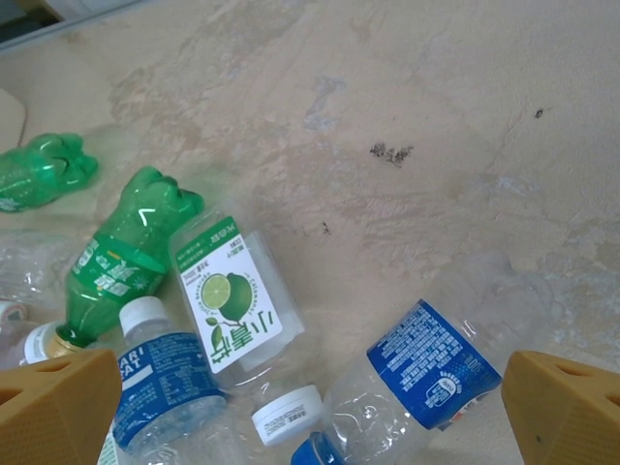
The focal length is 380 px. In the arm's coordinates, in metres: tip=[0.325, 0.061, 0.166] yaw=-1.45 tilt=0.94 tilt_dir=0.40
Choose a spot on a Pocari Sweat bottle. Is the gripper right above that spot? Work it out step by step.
Pocari Sweat bottle: at (440, 360)
Going straight down, the gripper lands at: (384, 383)
Gap right in the image ~ 0.026 m
Gap up in the image ~ 0.009 m
Image right, in the arm's axes = (cos(yaw), sin(yaw)) = (cos(-1.45), sin(-1.45)) = (0.121, -0.993)
Image up, in the arm's axes = (-sin(yaw), cos(yaw)) = (0.993, 0.121)
Move = gap right * image right + gap up * image up = 0.026 * (0.121, -0.993) + 0.009 * (0.993, 0.121) = (0.012, -0.025) m
Target = tip + move = (0.325, 0.061) + (0.012, -0.025) = (0.337, 0.036) m
Distance to move = sqrt(0.012**2 + (-0.025)**2) = 0.028 m
Lined up (within 0.02 m)? 0.028 >= 0.02, so no
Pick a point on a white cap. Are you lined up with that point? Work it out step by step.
White cap: at (145, 309)
Going straight down, the gripper lands at: (384, 383)
Gap right in the image ~ -0.164 m
Gap up in the image ~ 0.049 m
Image right, in the arm's axes = (cos(yaw), sin(yaw)) = (cos(-1.45), sin(-1.45)) = (0.121, -0.993)
Image up, in the arm's axes = (-sin(yaw), cos(yaw)) = (0.993, 0.121)
Move = gap right * image right + gap up * image up = -0.164 * (0.121, -0.993) + 0.049 * (0.993, 0.121) = (0.029, 0.169) m
Target = tip + move = (0.325, 0.061) + (0.029, 0.169) = (0.354, 0.230) m
Distance to move = sqrt(0.029**2 + 0.169**2) = 0.171 m
Lined up (within 0.02 m)? 0.171 >= 0.02, so no
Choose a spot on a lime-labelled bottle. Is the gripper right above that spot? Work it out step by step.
Lime-labelled bottle: at (259, 344)
Going straight down, the gripper lands at: (384, 383)
Gap right in the image ~ -0.073 m
Gap up in the image ~ 0.022 m
Image right, in the arm's axes = (cos(yaw), sin(yaw)) = (cos(-1.45), sin(-1.45)) = (0.121, -0.993)
Image up, in the arm's axes = (-sin(yaw), cos(yaw)) = (0.993, 0.121)
Move = gap right * image right + gap up * image up = -0.073 * (0.121, -0.993) + 0.022 * (0.993, 0.121) = (0.013, 0.075) m
Target = tip + move = (0.325, 0.061) + (0.013, 0.075) = (0.338, 0.136) m
Distance to move = sqrt(0.013**2 + 0.075**2) = 0.076 m
Lined up (within 0.02 m)? 0.076 >= 0.02, so no
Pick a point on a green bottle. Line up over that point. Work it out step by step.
Green bottle: at (48, 169)
Going straight down, the gripper lands at: (384, 383)
Gap right in the image ~ -0.313 m
Gap up in the image ~ 0.195 m
Image right, in the arm's axes = (cos(yaw), sin(yaw)) = (cos(-1.45), sin(-1.45)) = (0.121, -0.993)
Image up, in the arm's axes = (-sin(yaw), cos(yaw)) = (0.993, 0.121)
Move = gap right * image right + gap up * image up = -0.313 * (0.121, -0.993) + 0.195 * (0.993, 0.121) = (0.156, 0.334) m
Target = tip + move = (0.325, 0.061) + (0.156, 0.334) = (0.481, 0.395) m
Distance to move = sqrt(0.156**2 + 0.334**2) = 0.369 m
Lined up already (within 0.02 m)? 0.369 >= 0.02, so no
